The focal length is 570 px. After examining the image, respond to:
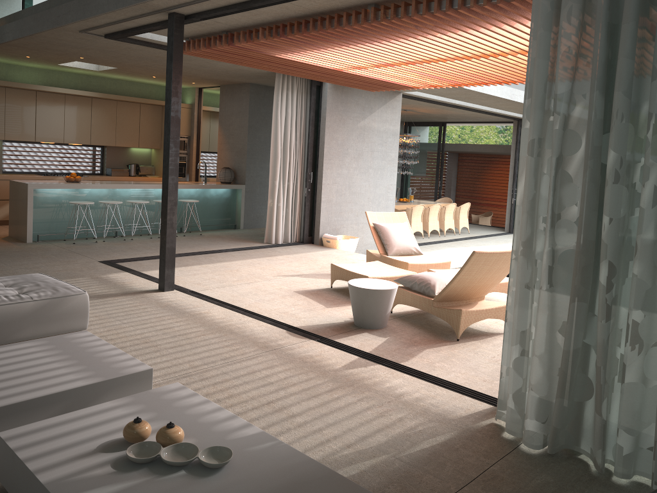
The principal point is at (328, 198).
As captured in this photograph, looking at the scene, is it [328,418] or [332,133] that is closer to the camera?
[328,418]

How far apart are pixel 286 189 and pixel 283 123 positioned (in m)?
1.14

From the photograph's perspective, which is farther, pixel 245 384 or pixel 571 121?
pixel 245 384

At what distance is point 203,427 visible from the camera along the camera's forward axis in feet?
8.62

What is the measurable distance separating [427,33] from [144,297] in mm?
3849

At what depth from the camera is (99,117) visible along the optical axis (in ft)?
37.7

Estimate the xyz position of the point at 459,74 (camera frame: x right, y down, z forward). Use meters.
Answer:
(1.78, -1.69, 7.71)

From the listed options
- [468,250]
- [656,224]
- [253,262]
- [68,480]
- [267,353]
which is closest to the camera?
[68,480]

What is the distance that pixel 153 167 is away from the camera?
1270cm

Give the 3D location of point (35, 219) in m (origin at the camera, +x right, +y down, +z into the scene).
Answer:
(-4.54, 0.32, 8.78)

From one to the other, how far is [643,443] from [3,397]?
3.22 metres

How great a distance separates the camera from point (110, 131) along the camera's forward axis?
11.7 m

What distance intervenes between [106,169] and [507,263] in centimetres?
949

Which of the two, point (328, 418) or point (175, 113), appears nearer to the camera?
point (328, 418)

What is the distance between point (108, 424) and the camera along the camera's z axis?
8.55 ft

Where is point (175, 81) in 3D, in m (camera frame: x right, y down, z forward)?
(-1.61, -1.24, 5.96)

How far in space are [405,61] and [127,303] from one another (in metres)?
4.22

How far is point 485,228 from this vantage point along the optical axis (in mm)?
16920

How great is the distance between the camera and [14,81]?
10.7m

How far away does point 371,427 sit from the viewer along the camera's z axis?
3260 millimetres

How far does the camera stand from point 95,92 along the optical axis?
11.8 m

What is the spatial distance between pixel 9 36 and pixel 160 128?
4.55 meters

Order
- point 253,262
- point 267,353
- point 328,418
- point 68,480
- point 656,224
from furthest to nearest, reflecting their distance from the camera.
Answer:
point 253,262, point 267,353, point 328,418, point 656,224, point 68,480
